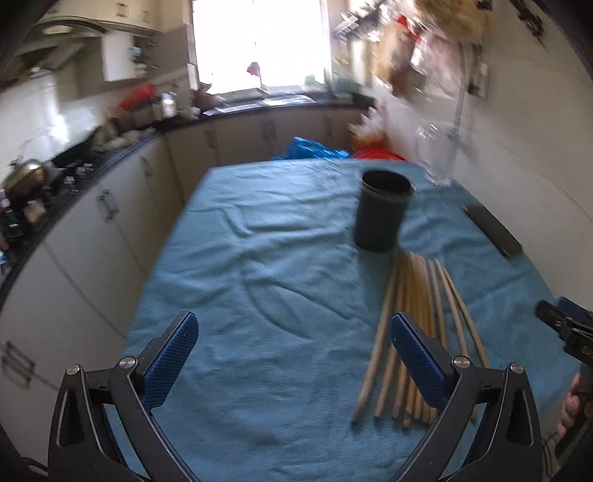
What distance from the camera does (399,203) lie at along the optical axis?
266mm

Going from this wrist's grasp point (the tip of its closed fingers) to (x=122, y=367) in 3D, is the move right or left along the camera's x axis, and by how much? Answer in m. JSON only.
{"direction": "left", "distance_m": 0.064}

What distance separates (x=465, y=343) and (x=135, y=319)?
420mm

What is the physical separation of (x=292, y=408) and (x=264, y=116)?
1.484 metres

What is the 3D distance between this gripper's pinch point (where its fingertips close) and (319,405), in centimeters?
12.3

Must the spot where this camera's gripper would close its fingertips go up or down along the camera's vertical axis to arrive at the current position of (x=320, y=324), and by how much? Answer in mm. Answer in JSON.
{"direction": "down", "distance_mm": 51}

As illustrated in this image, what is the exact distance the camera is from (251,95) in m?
1.609

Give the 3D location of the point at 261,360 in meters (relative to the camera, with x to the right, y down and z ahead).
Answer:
(-0.035, 0.116, 0.213)

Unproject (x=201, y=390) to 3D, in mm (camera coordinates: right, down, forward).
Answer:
(-94, 144, 183)

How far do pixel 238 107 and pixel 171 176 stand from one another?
68.3 cm

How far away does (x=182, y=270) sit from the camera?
310mm

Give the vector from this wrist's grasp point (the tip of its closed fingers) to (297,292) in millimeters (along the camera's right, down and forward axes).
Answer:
(3, 21, 149)

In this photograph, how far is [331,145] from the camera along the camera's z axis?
1.423 m

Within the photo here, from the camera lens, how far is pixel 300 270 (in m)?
0.307

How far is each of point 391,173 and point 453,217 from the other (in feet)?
0.695

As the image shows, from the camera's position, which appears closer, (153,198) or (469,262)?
(469,262)

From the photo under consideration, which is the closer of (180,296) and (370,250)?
(180,296)

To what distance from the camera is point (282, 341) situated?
0.230 m

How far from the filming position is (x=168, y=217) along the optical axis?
1.385 meters

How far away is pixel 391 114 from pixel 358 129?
0.222 metres

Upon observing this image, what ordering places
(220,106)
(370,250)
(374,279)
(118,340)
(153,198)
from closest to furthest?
(374,279) < (370,250) < (118,340) < (153,198) < (220,106)

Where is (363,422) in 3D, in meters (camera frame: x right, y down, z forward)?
(0.063, 0.160, 0.157)

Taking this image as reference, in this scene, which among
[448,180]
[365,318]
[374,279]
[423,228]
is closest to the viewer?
[365,318]

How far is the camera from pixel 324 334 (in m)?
0.235

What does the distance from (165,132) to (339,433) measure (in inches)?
68.16

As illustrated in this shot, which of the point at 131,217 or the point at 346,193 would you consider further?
the point at 131,217

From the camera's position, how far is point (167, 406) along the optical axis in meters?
0.164
